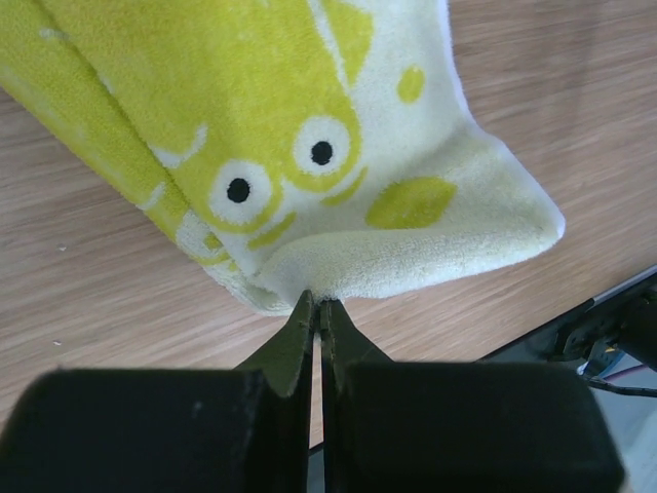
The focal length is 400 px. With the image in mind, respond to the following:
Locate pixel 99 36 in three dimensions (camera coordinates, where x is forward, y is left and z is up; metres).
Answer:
(0.114, 0.066, 0.061)

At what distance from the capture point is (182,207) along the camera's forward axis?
5.76 inches

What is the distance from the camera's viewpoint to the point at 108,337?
0.17m

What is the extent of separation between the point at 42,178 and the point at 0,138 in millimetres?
15

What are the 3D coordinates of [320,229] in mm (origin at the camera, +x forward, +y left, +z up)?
(174, 4, 8)

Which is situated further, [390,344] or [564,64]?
[390,344]

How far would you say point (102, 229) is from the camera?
146 millimetres

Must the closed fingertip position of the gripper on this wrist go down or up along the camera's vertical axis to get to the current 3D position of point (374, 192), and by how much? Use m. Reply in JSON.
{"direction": "up", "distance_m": 0.043}

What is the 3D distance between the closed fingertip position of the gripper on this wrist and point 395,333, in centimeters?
12.3

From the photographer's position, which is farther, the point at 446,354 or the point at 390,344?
the point at 446,354

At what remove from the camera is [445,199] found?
0.573ft

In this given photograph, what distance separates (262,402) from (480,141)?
0.550ft

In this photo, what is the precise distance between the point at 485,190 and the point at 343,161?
0.06m

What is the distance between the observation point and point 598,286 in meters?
0.36

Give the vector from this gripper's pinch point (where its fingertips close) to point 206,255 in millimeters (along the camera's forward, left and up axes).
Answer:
(10, 45, 16)

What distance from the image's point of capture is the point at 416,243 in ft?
0.50

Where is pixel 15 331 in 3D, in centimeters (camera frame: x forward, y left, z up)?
(14.9, 11.7, -3.1)

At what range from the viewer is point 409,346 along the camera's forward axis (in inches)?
10.69

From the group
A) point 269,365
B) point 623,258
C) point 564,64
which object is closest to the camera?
point 269,365

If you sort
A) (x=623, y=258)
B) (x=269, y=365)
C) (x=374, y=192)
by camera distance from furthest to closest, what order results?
(x=623, y=258)
(x=374, y=192)
(x=269, y=365)

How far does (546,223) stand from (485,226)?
0.02 m

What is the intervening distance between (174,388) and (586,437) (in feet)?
0.11

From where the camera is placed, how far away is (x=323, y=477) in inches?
2.94

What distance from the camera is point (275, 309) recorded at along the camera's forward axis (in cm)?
17.7

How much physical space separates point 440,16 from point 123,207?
0.459 feet

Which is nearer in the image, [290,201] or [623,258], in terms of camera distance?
[290,201]

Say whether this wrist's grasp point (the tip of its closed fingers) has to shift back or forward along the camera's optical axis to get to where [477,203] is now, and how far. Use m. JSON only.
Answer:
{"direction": "forward", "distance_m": 0.021}
